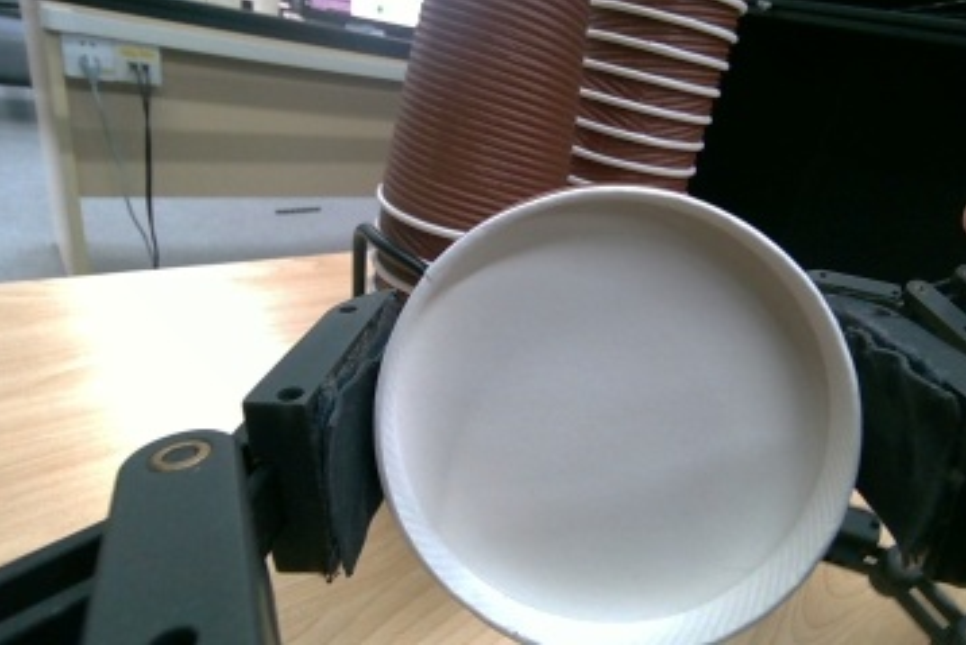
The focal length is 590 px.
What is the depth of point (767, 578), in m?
0.082
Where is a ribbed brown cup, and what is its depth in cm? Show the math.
Pixel: (484, 130)
Endpoints: (403, 98), (574, 121)
Size in the image = √((574 - 403)² + (121 - 98)²) = 173 px
Actual size ≈ 7.1 cm
Distance from the camera = focal length × actual size / size in the image = 590 × 7.1 / 173 = 24.2 cm
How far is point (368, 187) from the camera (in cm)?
181.4
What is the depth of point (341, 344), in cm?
8.5
